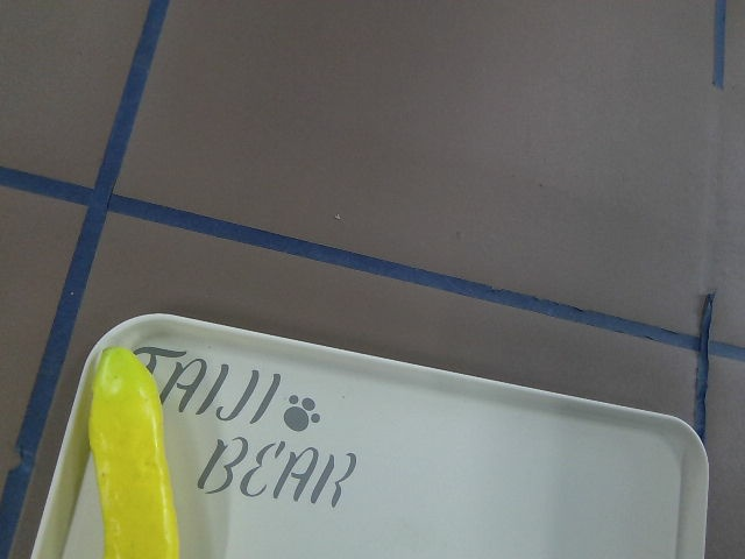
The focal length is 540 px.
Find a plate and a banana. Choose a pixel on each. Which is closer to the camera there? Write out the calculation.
Plate: pixel (466, 467), depth: about 32.0 cm
Banana: pixel (134, 467), depth: about 24.4 cm
Comparison: 24.4 < 32.0
Closer to the camera: banana
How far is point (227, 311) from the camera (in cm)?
29.9
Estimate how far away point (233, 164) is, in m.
0.313
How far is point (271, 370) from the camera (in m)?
0.299
